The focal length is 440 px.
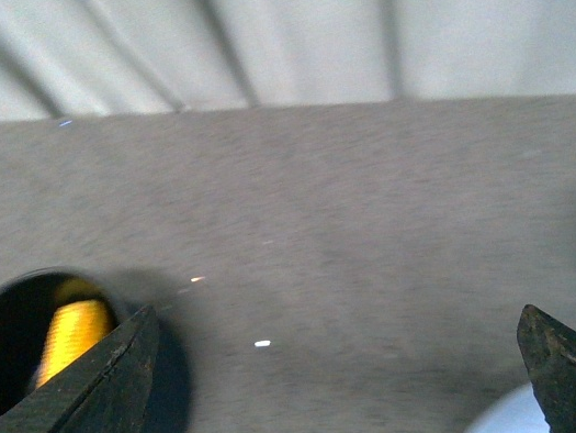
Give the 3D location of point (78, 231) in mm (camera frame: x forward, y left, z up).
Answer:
(440, 211, -15)

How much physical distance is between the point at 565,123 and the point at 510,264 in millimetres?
125

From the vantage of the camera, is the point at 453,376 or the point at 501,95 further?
the point at 501,95

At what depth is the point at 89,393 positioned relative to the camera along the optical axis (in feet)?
0.236

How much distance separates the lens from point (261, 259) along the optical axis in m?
0.362

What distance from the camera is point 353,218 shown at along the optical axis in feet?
1.162

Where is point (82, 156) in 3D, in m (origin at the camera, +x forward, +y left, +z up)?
(0.493, 0.231, 0.067)

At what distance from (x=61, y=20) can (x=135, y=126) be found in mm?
134

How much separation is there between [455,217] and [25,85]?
1.576 ft

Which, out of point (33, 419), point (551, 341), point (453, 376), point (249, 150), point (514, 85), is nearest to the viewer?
point (33, 419)

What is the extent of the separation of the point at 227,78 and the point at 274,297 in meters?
0.215

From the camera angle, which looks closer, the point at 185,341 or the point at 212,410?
the point at 212,410

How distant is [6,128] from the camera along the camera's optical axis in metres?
0.565

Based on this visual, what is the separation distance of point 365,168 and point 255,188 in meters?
0.101

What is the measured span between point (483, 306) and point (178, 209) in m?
0.274

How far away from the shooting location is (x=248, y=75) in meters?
0.417

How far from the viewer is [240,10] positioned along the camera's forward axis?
0.344 m

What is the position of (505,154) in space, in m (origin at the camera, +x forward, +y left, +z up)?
(0.338, -0.169, 0.048)

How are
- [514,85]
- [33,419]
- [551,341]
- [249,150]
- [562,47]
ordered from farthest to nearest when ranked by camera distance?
[249,150] → [514,85] → [562,47] → [551,341] → [33,419]

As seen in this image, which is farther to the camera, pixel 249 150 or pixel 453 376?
pixel 249 150

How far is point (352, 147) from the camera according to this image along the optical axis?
386 mm

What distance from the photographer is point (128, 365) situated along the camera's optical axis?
0.085 meters

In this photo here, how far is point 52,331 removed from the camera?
1.168ft
